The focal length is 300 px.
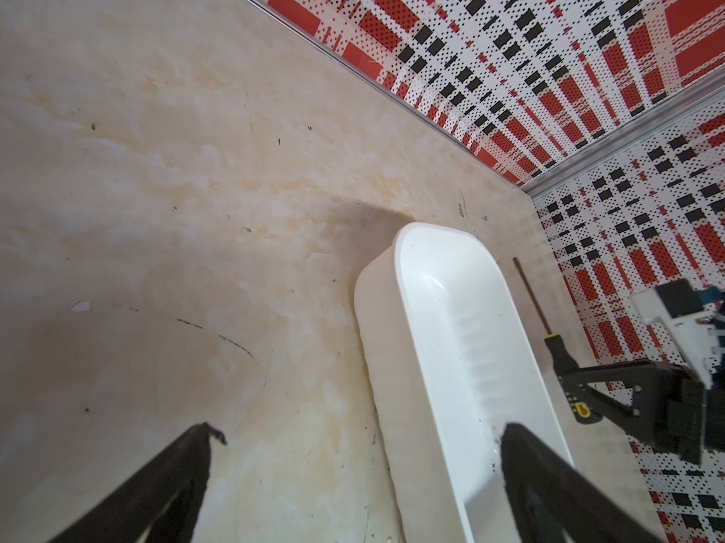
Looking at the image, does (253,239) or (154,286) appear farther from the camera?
(253,239)

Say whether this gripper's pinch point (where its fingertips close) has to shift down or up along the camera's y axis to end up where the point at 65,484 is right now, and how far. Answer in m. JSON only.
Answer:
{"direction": "down", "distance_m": 0.030}

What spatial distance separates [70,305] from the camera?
5.46 inches

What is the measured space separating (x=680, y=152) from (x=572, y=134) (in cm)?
19.2

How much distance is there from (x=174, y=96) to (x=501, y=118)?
1.939 ft

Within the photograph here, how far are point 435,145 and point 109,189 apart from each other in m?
0.44

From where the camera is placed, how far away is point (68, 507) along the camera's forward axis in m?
0.12

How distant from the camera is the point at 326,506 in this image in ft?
0.60

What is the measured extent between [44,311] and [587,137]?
893 mm

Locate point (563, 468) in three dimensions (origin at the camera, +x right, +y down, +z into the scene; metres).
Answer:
(0.047, 0.044, 0.074)

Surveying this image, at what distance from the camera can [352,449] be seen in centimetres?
20.7

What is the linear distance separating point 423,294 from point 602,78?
1.829 feet

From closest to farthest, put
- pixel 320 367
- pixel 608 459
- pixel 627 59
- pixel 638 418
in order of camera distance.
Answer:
1. pixel 320 367
2. pixel 638 418
3. pixel 608 459
4. pixel 627 59

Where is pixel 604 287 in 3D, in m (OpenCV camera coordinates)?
(0.532, 0.032, 0.688)

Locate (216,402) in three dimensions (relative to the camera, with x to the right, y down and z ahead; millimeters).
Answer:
(-80, 67, 164)

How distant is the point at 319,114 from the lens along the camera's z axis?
12.71 inches

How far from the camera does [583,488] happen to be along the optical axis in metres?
0.07

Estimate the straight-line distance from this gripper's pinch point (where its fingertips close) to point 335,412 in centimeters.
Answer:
12.2

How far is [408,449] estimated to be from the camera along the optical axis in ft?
0.64

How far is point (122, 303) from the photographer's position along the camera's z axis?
152 millimetres

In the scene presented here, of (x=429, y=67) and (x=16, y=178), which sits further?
(x=429, y=67)

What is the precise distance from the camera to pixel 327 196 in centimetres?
28.4

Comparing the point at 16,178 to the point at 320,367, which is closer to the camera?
the point at 16,178

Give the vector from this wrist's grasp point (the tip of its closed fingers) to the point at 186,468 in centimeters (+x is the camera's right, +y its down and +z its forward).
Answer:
(-4.4, 0.0, -1.3)

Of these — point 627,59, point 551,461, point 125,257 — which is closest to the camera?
point 551,461

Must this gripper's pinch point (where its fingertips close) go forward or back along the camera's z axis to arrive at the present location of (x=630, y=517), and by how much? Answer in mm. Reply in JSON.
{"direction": "back", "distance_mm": 32}

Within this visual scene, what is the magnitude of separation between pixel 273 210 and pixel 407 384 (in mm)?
155
